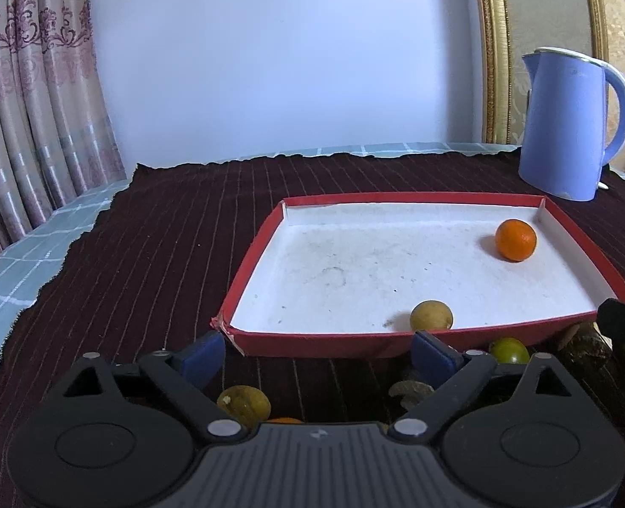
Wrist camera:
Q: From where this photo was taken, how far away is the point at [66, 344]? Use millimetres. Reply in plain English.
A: In camera coordinates, the point at [66, 344] has a depth of 225 mm.
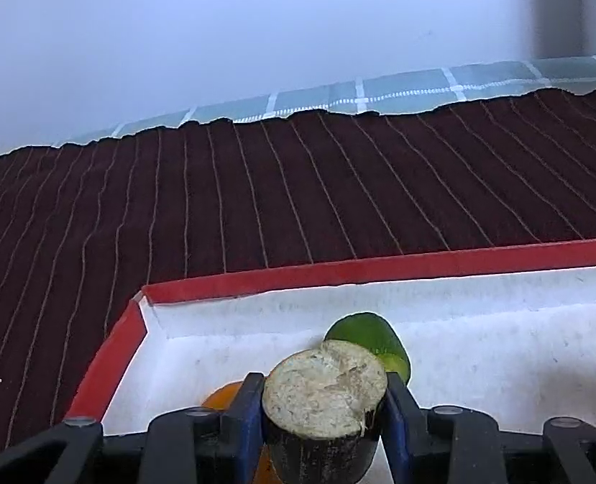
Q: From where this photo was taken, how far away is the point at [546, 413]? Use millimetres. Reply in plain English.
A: In camera coordinates, the point at [546, 413] has a depth of 182 mm.
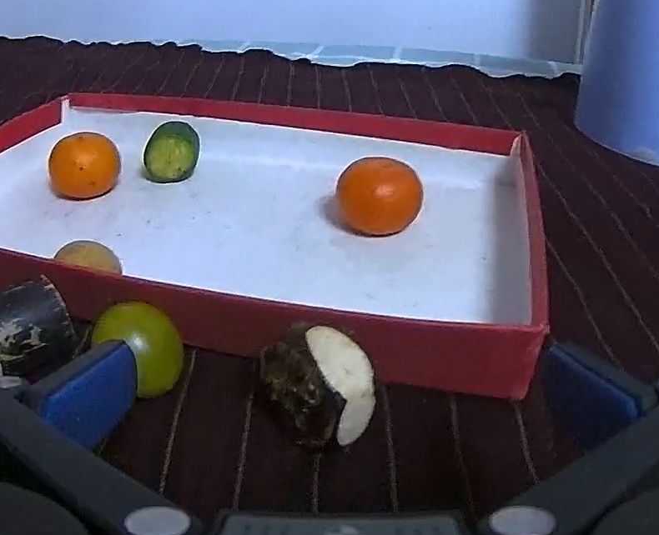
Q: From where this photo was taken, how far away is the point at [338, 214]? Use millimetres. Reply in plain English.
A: In camera coordinates, the point at [338, 214] has a depth of 320 mm.
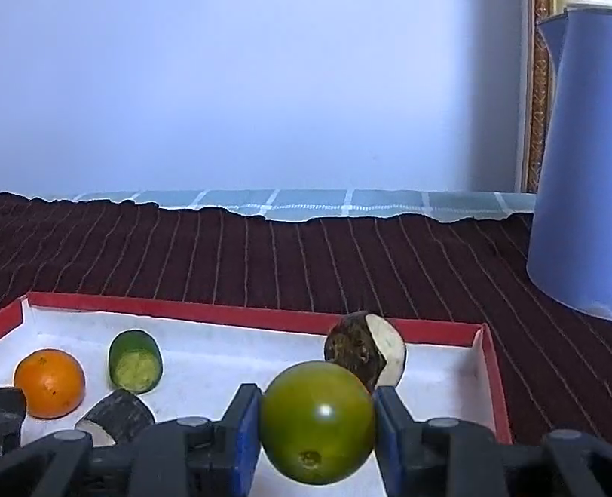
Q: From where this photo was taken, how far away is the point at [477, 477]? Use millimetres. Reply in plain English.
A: In camera coordinates, the point at [477, 477] has a depth of 75 mm.
